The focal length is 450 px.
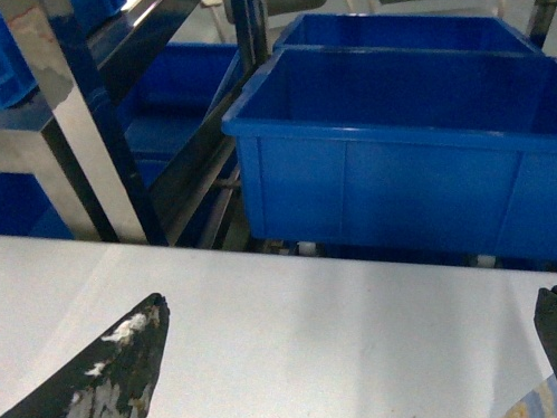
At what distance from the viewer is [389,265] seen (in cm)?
48.1

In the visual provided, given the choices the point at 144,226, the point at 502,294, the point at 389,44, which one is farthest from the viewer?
the point at 389,44

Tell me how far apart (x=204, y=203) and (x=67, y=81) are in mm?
363

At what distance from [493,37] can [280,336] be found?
81.2 centimetres

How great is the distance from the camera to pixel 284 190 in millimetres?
539

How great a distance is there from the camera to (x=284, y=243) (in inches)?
23.36

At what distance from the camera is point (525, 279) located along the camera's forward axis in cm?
44.9

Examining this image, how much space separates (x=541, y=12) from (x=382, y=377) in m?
0.874

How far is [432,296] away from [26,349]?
397mm

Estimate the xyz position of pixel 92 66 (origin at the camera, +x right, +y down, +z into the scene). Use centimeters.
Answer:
(-16.8, -12.9, 42.4)

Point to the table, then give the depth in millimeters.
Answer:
(329, 364), 409 millimeters

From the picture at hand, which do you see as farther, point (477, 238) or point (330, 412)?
point (477, 238)

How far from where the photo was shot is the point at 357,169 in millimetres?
502

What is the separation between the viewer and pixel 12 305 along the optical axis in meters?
0.492

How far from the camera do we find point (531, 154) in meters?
0.452

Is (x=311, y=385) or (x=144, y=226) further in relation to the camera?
(x=144, y=226)

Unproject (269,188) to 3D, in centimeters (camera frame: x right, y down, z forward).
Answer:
(-1.0, -2.4, 54.1)

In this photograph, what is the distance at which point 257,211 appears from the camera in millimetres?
561
